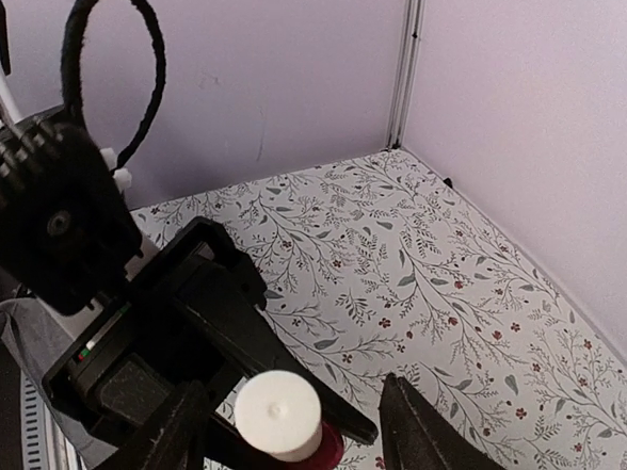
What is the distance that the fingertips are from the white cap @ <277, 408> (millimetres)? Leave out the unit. 44
